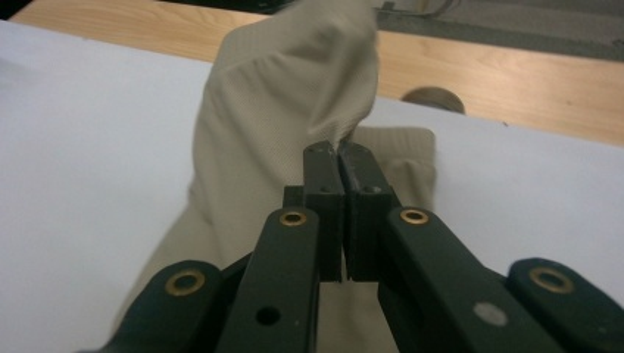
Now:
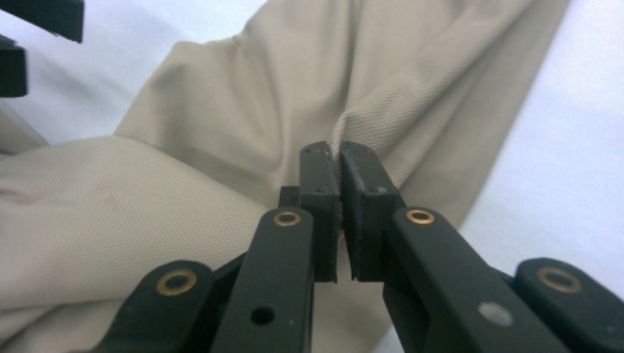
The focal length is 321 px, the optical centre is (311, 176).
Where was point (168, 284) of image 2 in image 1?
on the gripper
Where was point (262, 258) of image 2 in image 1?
on the gripper
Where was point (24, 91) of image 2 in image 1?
moved
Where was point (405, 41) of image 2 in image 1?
out of view
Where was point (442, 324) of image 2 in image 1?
on the gripper
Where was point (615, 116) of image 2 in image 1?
out of view
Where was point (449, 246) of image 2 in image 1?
on the gripper
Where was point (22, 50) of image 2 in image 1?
moved
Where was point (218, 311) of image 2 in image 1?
on the gripper
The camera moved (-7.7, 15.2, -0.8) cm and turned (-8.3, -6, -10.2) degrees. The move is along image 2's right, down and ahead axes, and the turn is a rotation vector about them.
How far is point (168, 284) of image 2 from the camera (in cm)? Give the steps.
Match in image 1: it moves with the camera, so can't triangulate
Depth by eye ≈ 5.5 cm
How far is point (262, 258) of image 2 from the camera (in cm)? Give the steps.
Match in image 1: it moves with the camera, so can't triangulate
Depth by eye ≈ 6.0 cm
